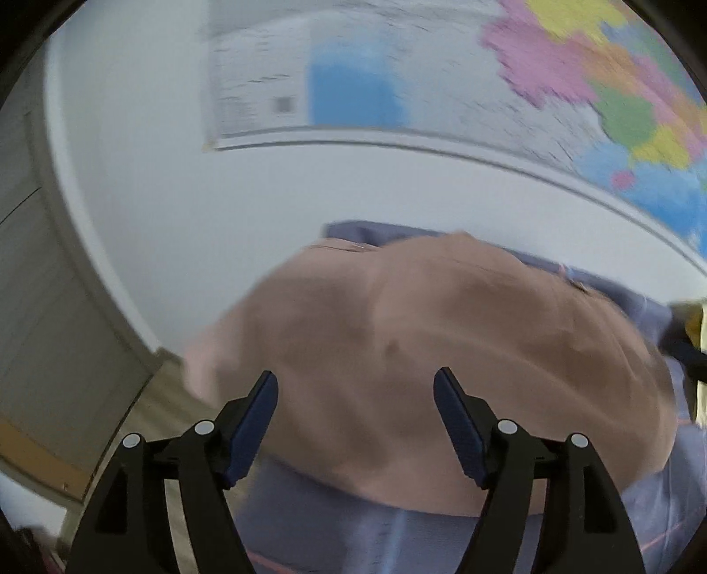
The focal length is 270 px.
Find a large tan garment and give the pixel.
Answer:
(433,336)

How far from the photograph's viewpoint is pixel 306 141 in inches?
9.94

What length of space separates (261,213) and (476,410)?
1.102ft

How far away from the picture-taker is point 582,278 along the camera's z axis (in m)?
0.235

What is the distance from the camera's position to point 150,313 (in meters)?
0.661

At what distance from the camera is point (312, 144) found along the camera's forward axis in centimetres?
25.3

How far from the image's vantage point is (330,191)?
0.953 ft

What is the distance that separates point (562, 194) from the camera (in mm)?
206

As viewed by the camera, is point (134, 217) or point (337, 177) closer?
point (337, 177)

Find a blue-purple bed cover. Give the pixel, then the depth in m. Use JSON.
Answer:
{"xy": [363, 534], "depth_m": 0.112}

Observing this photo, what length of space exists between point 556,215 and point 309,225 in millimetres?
290

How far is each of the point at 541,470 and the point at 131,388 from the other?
110.6 centimetres

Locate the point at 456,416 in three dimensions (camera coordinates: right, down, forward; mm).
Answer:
(37, 40, 89)

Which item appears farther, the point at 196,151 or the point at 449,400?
the point at 196,151

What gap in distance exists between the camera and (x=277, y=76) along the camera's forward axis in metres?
0.198

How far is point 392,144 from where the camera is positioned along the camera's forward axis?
234mm

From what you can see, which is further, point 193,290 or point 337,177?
point 193,290

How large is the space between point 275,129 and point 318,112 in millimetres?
54

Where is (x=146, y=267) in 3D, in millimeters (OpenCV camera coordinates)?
(-479, -85, 502)
